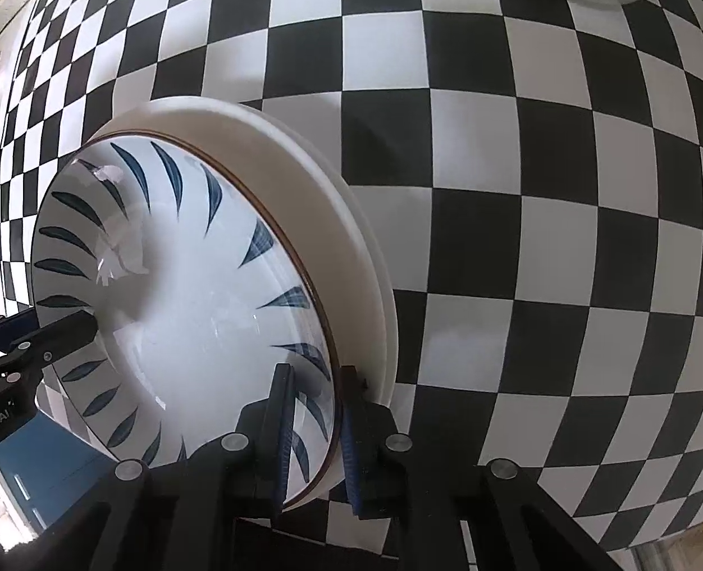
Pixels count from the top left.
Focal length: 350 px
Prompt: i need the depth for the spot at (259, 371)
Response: 145 mm

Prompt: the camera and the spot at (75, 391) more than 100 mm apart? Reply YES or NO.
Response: YES

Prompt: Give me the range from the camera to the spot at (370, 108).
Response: 142 mm

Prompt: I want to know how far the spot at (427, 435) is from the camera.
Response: 173 mm

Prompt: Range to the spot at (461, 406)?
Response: 166 mm

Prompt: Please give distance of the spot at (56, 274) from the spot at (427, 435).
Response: 226 mm

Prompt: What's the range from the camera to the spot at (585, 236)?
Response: 136 mm

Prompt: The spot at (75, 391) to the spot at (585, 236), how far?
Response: 286 mm

